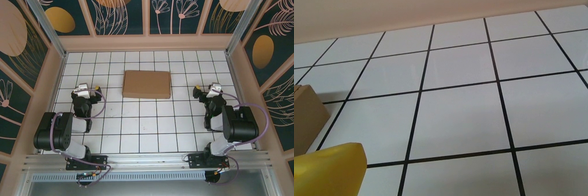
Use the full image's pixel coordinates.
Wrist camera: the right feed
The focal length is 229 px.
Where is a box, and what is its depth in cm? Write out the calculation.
Location: (301, 116)
Opposite edges: (308, 85), (308, 148)
Apparent span = 148 - 85 = 63 px
Physical span ≈ 6.7 cm
Distance from the camera = focal length * physical span / apparent span = 229 * 6.7 / 63 = 24.4 cm
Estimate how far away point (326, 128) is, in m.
0.260
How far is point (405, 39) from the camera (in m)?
0.417
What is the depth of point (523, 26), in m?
0.399
